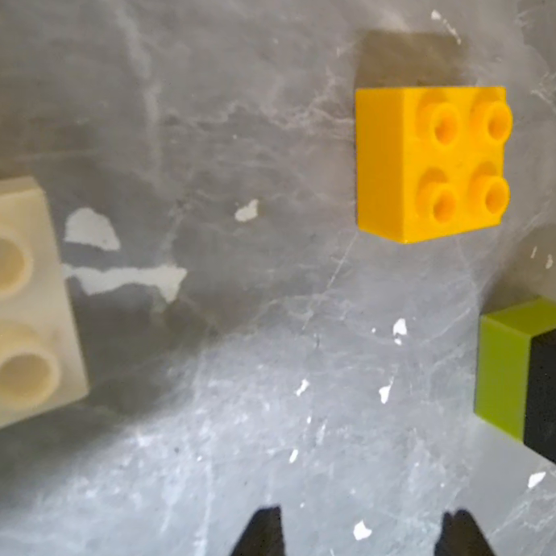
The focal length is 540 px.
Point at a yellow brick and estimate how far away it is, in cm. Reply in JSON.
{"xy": [433, 137], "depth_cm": 11.2}
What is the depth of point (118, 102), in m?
0.10
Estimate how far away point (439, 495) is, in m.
0.17
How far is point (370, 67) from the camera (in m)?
0.13
